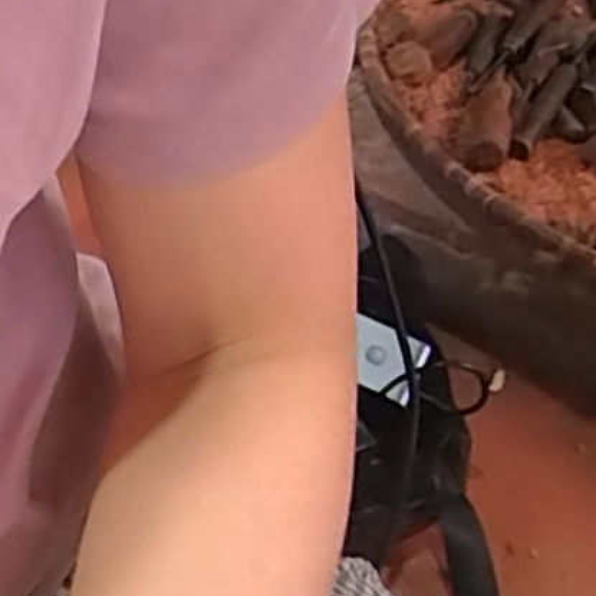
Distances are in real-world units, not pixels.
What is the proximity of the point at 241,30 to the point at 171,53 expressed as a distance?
1.8cm

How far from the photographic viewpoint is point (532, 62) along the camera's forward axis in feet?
2.361

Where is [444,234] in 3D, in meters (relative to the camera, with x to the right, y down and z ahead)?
(0.100, -0.044, 0.653)

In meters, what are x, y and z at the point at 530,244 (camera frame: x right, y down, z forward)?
(0.151, -0.036, 0.623)

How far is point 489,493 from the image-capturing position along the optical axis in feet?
2.084

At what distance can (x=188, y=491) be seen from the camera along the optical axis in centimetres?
25.6

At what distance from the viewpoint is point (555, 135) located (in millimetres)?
680

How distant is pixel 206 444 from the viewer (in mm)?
258

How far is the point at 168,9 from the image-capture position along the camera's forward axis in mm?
203

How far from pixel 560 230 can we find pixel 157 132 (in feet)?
1.441

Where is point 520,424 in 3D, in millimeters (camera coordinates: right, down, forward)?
(147, 82, 651)

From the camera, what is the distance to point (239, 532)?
0.249 m

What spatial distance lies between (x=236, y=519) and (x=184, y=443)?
0.085 ft

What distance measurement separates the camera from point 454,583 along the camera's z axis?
1.901 feet

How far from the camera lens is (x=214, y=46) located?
0.211 m

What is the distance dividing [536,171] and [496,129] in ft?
0.132
